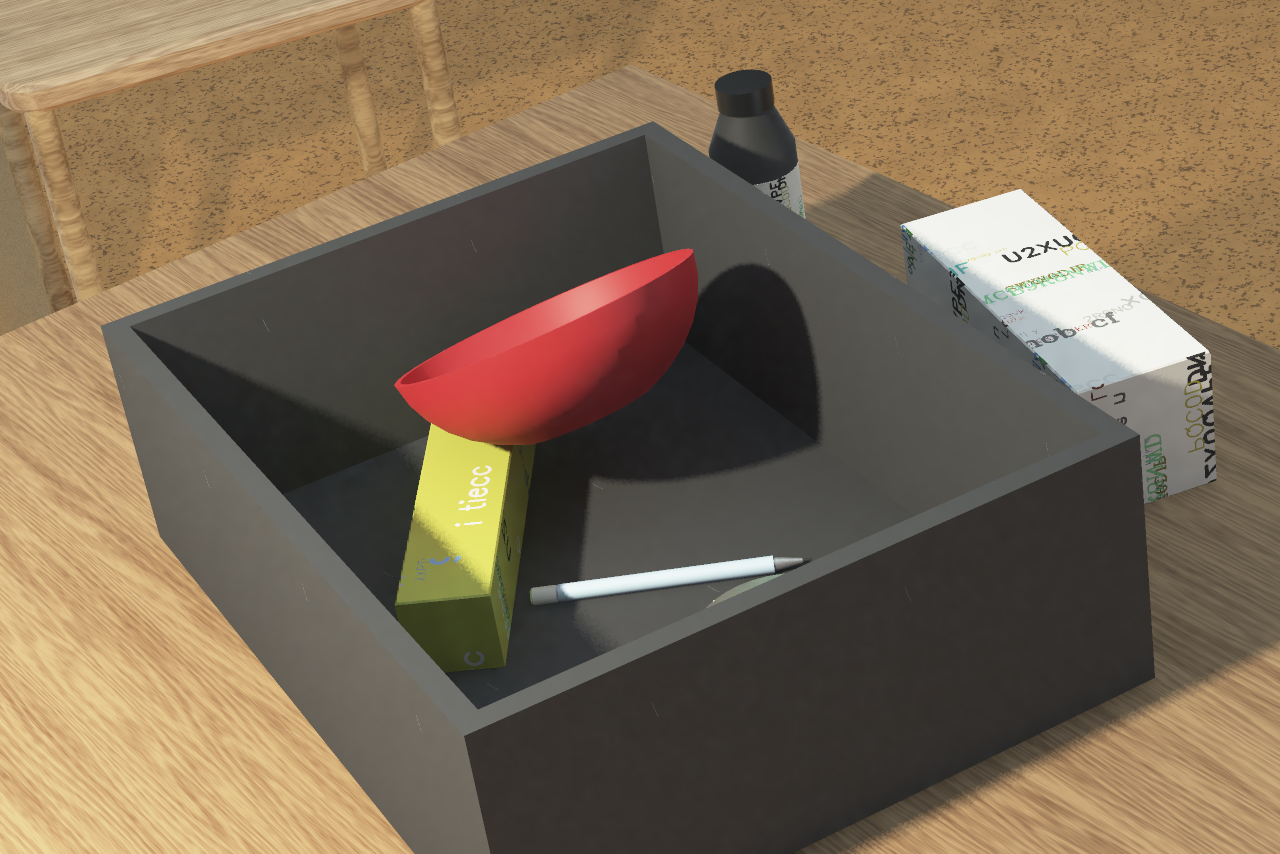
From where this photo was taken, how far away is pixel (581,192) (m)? roughly 1.40 m
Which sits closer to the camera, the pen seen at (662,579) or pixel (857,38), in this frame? the pen seen at (662,579)
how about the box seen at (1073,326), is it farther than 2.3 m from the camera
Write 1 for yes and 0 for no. 0
